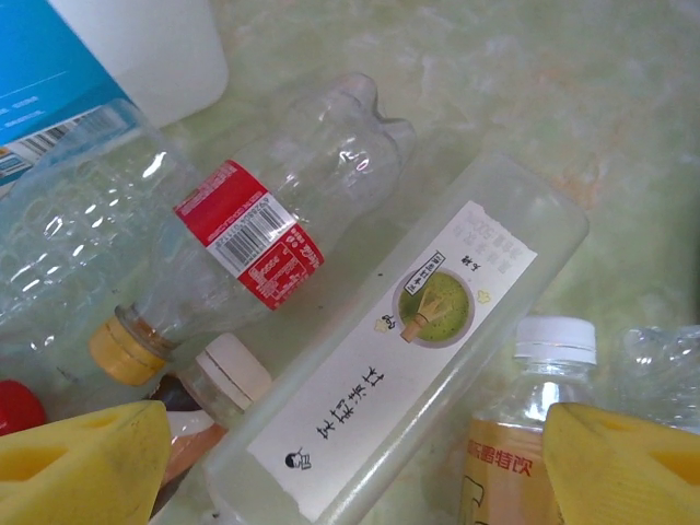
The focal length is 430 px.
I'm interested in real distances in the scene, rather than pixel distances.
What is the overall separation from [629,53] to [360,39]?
0.159 metres

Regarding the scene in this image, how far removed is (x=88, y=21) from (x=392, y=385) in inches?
6.62

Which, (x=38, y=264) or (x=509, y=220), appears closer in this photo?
(x=509, y=220)

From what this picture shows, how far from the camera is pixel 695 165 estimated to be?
234 millimetres

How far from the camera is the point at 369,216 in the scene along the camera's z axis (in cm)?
22.5

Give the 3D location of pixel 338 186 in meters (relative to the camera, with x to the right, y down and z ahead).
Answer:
(-0.005, -0.033, 0.185)

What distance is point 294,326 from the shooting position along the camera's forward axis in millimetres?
212

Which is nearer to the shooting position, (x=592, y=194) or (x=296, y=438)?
(x=296, y=438)

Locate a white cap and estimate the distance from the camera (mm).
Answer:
(556, 340), 173 mm

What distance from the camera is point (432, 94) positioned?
243 millimetres

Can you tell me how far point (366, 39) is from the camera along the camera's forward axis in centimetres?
25.1

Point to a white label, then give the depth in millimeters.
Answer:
[405,361], 149 millimeters

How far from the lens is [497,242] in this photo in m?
0.161

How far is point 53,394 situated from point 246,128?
164 mm

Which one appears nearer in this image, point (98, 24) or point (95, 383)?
point (98, 24)

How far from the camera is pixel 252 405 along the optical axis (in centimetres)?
15.6

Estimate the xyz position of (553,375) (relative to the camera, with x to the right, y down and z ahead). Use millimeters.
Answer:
(83, 46, 173)

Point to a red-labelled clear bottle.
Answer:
[252,230]

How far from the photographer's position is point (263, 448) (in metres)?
0.143
